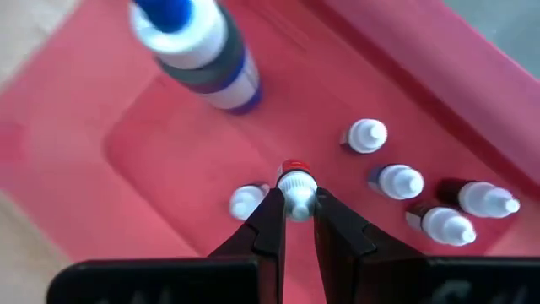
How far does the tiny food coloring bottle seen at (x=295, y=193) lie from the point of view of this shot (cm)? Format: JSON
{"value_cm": 10.2}
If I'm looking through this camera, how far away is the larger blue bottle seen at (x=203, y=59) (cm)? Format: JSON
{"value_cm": 9.3}
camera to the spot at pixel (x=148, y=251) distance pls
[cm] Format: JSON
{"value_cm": 18.3}
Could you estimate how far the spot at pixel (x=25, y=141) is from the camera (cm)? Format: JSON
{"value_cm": 19.3}
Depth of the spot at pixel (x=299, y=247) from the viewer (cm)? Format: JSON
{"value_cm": 17.4}
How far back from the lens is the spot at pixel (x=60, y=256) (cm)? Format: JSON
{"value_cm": 18.9}
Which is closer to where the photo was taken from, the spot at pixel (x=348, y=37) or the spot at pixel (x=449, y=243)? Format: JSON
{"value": "spot at pixel (x=449, y=243)"}
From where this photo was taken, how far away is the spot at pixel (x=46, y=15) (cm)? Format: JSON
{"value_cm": 19.4}
